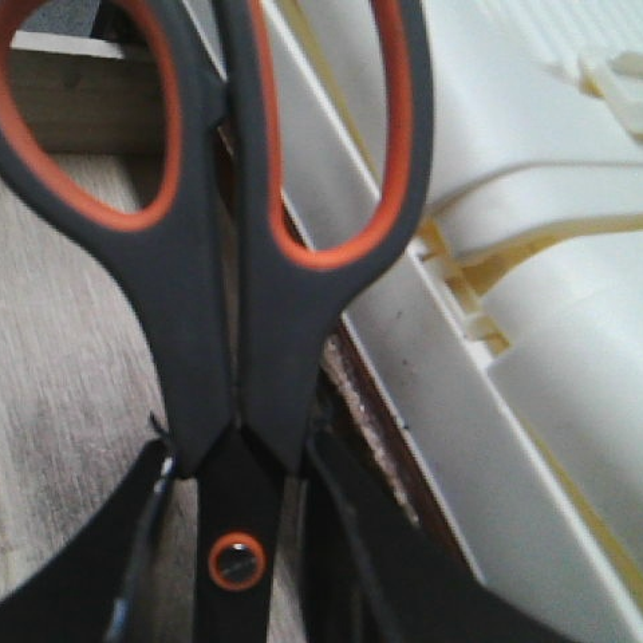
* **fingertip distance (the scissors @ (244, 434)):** 0.021 m.
